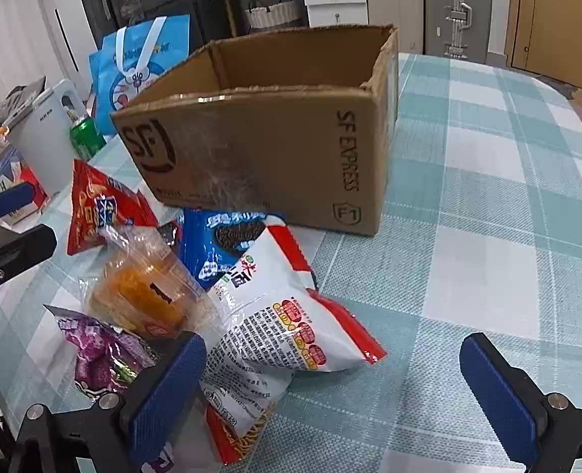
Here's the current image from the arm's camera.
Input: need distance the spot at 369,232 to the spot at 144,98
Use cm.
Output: ~21.6 cm
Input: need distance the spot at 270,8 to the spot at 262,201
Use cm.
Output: ~182.7 cm
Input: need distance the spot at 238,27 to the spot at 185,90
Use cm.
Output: ~209.8 cm
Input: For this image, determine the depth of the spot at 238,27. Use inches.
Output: ~72.3 in
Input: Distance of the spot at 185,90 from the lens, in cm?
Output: ~26.8 cm
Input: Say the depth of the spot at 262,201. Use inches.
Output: ~8.5 in
